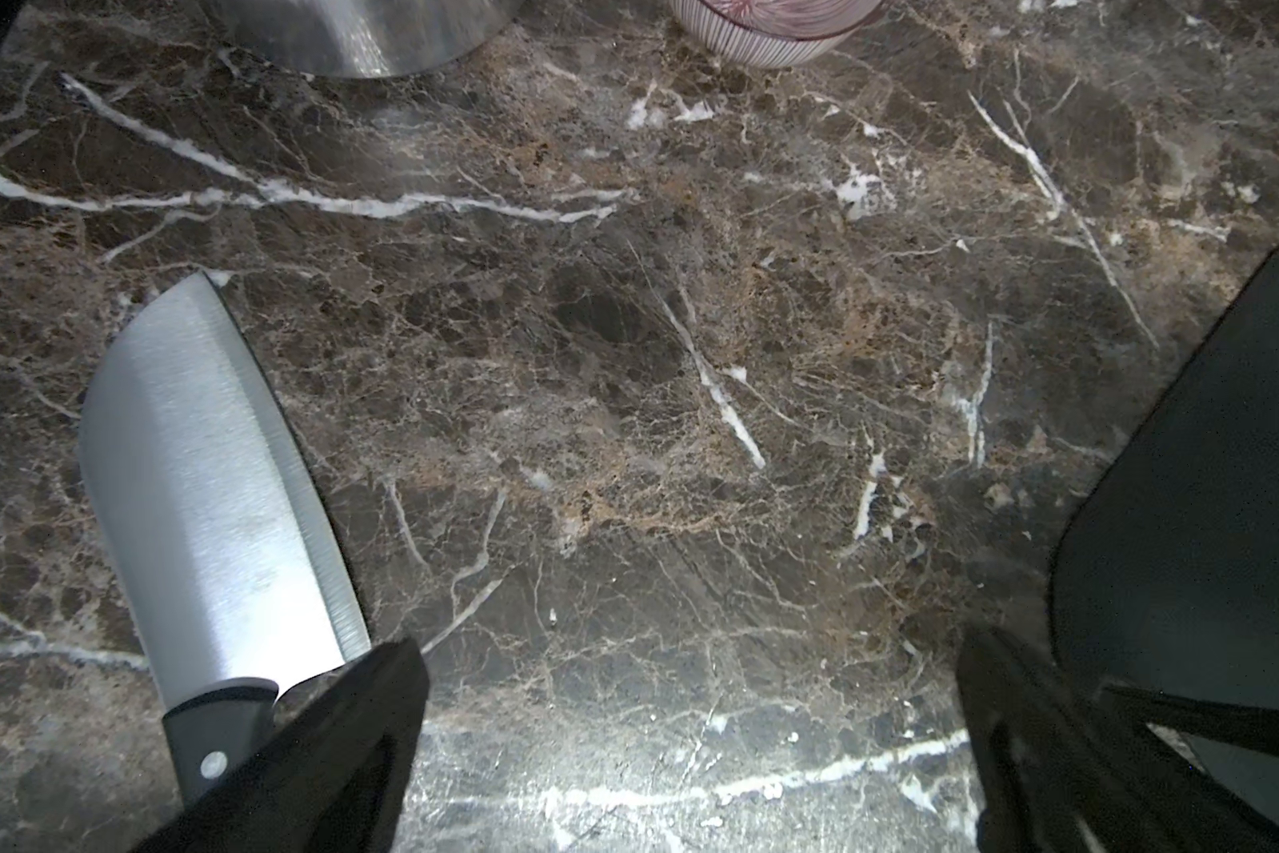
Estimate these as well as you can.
The real-world length of the cleaver comes to approximately 15 cm.
